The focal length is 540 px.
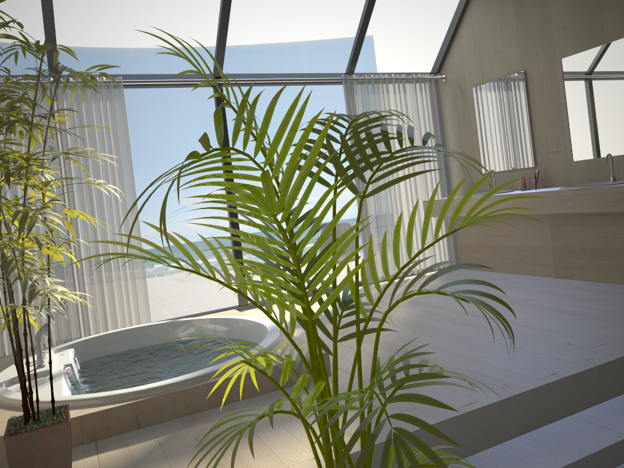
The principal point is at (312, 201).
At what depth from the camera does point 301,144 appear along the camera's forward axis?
1015 millimetres

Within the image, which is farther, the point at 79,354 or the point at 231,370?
the point at 79,354

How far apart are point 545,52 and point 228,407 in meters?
3.92

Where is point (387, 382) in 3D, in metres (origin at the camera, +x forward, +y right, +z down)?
(2.61, 0.37, 0.88)

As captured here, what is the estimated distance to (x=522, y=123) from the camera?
16.2 feet

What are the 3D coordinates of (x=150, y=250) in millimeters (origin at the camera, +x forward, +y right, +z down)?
(14504, -4334, 1321)

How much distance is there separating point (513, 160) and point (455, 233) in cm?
110

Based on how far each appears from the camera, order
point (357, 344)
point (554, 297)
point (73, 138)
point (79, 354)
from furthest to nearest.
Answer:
point (73, 138)
point (554, 297)
point (79, 354)
point (357, 344)

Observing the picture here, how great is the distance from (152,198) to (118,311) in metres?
10.6

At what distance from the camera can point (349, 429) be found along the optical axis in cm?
214

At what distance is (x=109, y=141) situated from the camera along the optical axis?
4336 mm

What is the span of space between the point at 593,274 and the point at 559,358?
1947mm

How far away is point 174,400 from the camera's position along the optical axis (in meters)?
2.46

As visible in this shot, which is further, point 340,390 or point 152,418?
point 340,390

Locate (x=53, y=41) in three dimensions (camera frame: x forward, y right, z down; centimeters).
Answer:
(410, -197, -122)

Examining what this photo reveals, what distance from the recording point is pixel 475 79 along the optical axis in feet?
17.8

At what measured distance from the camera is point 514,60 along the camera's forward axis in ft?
16.3

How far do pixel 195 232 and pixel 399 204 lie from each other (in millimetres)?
10309

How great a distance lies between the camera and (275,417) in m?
2.35

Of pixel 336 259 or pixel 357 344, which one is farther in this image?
pixel 357 344

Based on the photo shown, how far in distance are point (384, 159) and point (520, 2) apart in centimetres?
431

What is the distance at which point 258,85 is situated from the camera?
5.09 m

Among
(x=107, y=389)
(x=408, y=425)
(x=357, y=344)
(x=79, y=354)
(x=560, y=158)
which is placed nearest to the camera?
(x=357, y=344)
